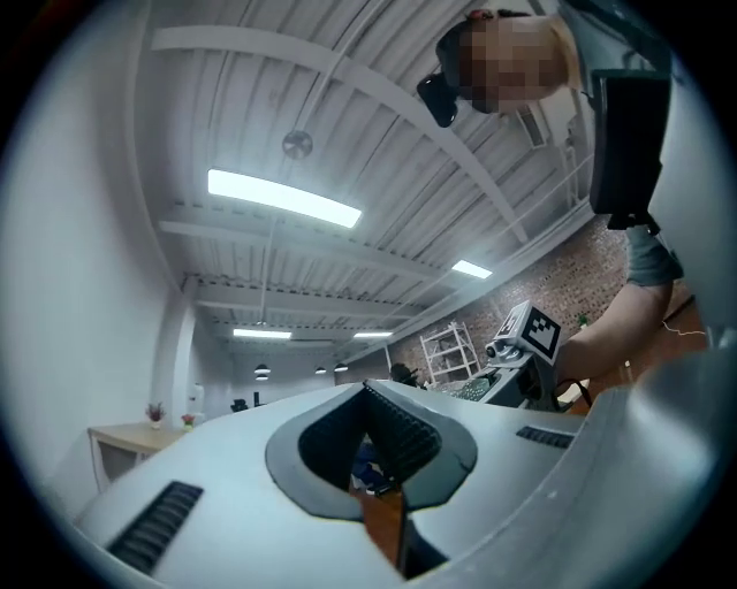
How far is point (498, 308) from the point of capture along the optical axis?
10.667 feet

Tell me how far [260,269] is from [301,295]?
971 millimetres

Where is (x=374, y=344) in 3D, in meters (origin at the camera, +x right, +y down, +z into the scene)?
(0.227, 1.707, 5.341)

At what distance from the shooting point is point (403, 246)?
104.53 inches

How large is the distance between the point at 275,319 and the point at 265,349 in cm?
167.2

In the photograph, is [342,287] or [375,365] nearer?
[342,287]

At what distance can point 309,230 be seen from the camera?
79.74 inches

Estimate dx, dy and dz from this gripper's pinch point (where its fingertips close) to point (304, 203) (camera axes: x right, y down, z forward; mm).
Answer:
(-466, -693, 1032)

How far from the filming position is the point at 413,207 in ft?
6.68

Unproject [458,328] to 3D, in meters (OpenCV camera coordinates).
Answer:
(2.118, 0.877, 3.710)

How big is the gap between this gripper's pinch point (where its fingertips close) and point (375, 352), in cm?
563.6

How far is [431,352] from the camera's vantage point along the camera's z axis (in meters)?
4.30

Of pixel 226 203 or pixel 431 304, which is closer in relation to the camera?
pixel 226 203

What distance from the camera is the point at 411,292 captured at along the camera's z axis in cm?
410.1

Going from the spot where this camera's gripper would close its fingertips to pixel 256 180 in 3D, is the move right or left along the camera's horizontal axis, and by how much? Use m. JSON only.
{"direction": "left", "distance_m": 0.733}

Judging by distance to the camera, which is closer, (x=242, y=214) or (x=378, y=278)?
(x=242, y=214)

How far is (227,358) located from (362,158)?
21.157 ft

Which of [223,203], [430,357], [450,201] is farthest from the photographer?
[430,357]

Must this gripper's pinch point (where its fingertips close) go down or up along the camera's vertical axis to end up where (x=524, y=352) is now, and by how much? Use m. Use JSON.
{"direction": "down", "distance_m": 0.025}

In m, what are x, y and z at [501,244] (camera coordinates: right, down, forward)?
(2.568, -0.892, 2.789)

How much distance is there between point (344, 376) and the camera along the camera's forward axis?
526.0 centimetres

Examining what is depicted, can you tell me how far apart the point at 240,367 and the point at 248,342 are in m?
1.14

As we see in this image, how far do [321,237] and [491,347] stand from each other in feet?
7.02

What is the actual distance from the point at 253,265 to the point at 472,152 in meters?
3.21

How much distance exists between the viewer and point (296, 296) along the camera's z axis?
125.53 inches

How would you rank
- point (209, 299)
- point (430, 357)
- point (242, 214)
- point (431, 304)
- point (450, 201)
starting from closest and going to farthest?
point (242, 214) < point (450, 201) < point (209, 299) < point (430, 357) < point (431, 304)

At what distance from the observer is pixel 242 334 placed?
292.3 centimetres
